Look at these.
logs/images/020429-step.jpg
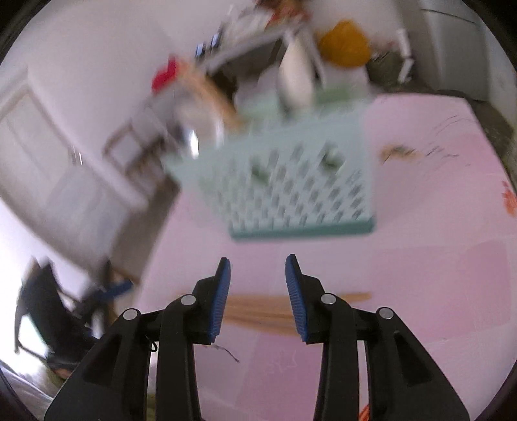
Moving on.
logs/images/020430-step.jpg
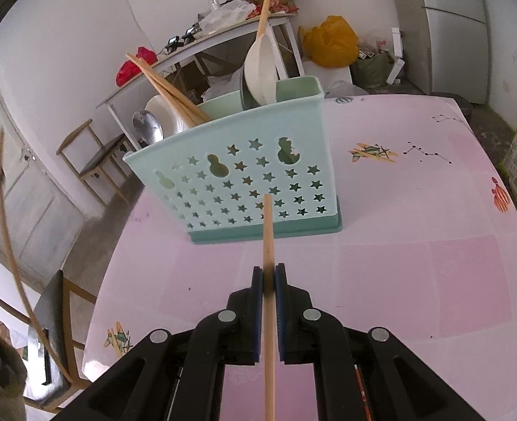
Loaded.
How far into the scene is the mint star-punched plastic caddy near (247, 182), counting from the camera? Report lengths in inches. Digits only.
7.4

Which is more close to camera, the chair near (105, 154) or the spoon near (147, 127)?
spoon

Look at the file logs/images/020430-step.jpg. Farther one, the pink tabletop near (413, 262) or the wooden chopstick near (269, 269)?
pink tabletop

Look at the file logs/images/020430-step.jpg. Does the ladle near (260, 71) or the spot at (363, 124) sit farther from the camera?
spot at (363, 124)

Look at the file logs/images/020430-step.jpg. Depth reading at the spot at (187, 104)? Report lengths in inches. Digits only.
7.6

